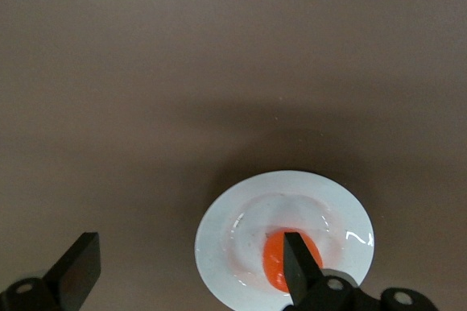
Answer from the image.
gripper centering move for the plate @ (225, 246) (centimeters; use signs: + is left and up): (-3, -13)
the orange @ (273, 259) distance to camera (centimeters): 39
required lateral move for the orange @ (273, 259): right
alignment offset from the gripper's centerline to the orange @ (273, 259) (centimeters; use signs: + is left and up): (-9, -13)
